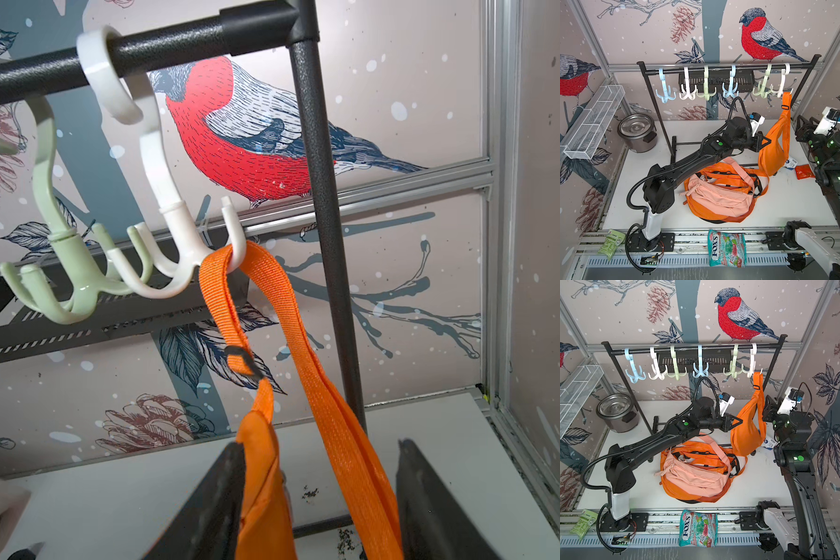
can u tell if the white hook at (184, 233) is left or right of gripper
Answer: left
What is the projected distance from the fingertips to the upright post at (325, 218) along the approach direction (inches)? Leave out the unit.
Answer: 5.1
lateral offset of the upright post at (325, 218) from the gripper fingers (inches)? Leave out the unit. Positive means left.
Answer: -0.1
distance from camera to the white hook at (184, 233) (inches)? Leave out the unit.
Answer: 7.4
